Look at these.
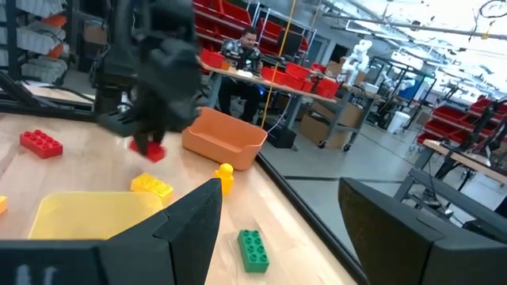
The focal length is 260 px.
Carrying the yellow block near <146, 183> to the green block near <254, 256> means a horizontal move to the right in the frame.
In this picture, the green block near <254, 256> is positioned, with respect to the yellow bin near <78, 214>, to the right.
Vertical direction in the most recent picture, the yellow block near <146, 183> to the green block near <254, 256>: down.
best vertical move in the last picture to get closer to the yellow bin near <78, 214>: down
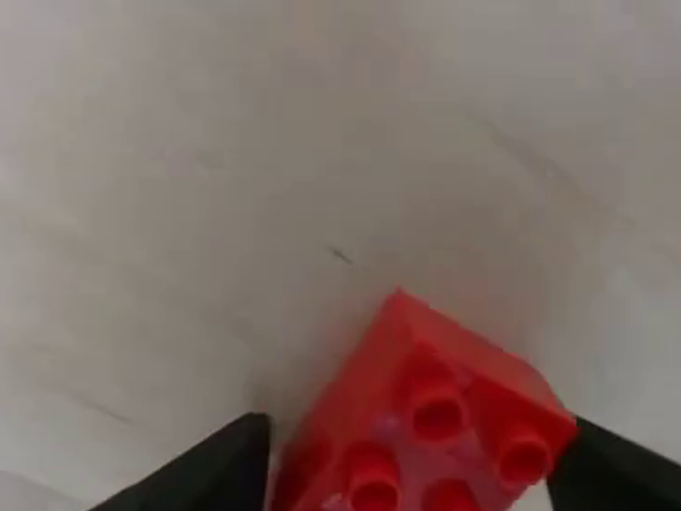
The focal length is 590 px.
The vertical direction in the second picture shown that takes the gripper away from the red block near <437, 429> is down.
